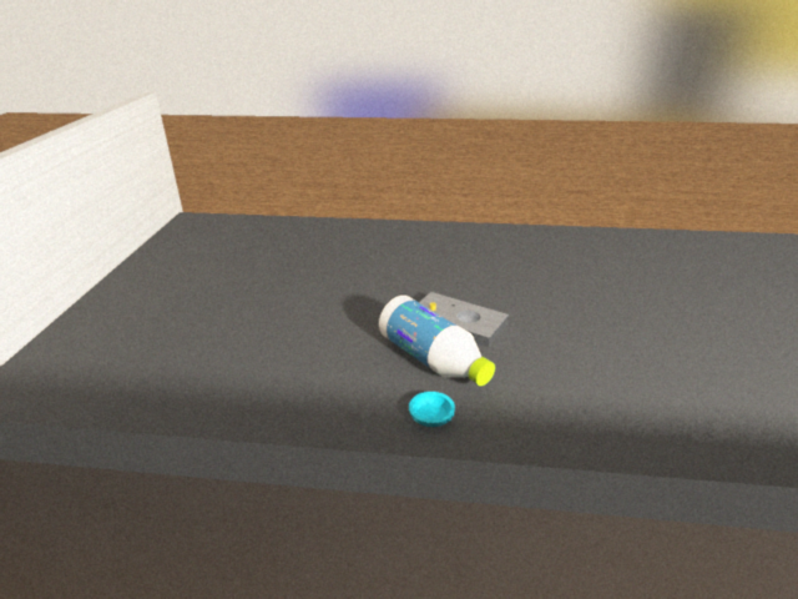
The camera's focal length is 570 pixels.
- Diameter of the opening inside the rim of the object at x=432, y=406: 1.7 inches
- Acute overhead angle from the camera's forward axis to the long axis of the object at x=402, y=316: 39 deg
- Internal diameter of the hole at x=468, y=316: 1.3 inches
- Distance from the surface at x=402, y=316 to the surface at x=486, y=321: 5.1 inches
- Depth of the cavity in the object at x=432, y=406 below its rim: 0.4 inches
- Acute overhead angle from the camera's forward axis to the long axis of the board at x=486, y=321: 57 deg
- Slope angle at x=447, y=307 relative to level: 0 deg
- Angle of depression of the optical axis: 31 deg
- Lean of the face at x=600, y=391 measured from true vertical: 90 deg
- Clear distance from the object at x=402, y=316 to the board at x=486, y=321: 0.5 inches
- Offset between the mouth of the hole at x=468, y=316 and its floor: 0.3 inches
